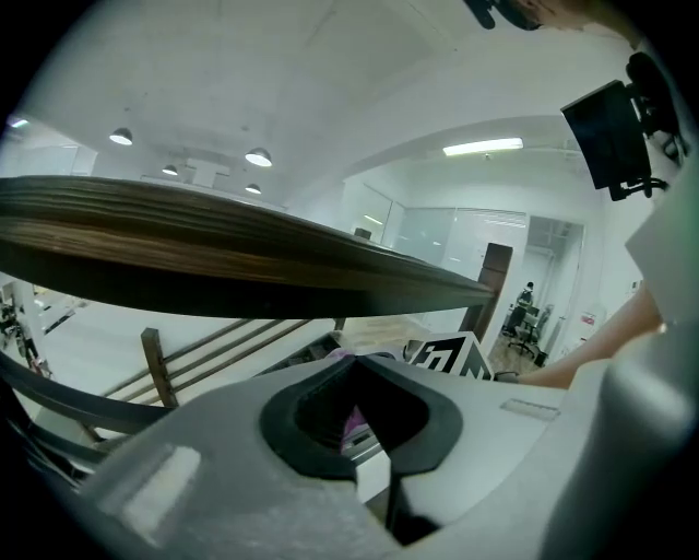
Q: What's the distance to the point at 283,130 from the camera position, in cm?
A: 285.8 cm
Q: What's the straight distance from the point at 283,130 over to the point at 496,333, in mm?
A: 5605 mm
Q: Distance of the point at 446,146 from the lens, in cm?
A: 109.5 cm
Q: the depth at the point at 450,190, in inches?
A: 107.1 in
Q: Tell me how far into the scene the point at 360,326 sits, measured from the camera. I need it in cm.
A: 225.9 cm
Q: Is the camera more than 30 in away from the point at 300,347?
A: yes
